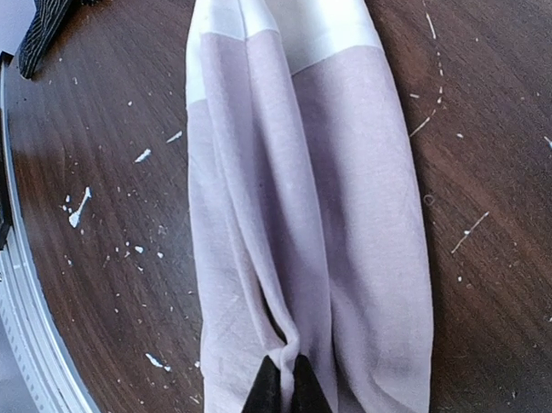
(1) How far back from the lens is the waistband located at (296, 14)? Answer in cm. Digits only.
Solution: 10.6
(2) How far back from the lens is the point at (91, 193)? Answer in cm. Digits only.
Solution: 16.3
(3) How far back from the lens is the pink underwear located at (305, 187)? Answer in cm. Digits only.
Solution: 9.7
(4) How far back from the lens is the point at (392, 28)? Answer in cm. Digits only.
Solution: 9.5
